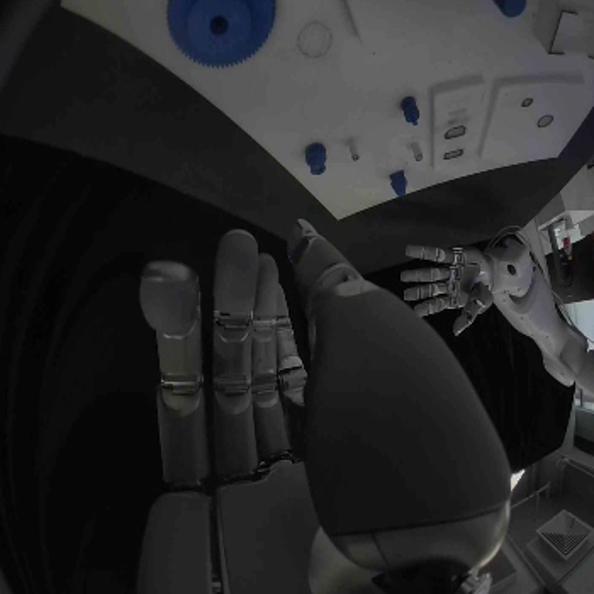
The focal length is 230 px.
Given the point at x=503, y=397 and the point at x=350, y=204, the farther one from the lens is the point at x=503, y=397.
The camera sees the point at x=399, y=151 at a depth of 231 millimeters.
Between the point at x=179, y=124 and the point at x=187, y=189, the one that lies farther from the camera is the point at x=187, y=189.
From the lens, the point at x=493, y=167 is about 234 millimeters away.
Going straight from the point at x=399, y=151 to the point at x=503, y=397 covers 1268 millimeters.
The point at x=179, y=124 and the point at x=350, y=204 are 255 millimeters apart.
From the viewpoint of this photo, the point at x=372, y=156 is 240 millimeters away.
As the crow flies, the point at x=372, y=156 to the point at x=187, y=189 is 220 millimeters.
